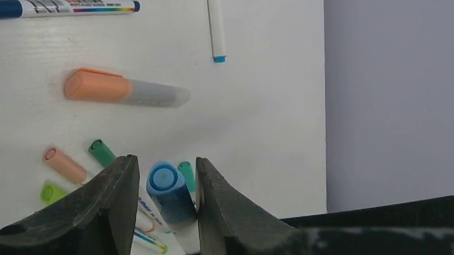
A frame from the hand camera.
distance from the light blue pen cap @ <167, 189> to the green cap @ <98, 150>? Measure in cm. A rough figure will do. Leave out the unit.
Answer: 15
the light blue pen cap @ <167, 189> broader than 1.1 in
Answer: No.
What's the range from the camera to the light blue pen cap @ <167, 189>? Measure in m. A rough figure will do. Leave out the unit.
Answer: 0.12
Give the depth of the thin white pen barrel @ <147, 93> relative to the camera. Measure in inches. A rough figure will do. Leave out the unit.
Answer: 11
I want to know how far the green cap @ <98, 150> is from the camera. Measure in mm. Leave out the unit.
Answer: 261
